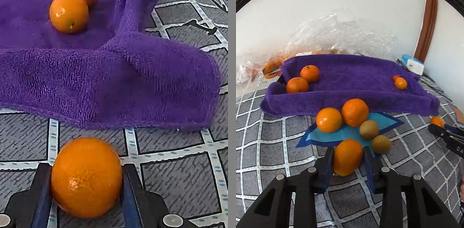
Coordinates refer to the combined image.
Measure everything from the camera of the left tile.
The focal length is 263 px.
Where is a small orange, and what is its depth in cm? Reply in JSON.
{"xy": [69, 13], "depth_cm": 18.8}
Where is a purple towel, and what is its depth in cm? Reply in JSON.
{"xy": [13, 53], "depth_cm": 14.0}
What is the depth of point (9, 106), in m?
0.158
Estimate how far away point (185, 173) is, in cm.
12.2
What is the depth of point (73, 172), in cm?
10.0
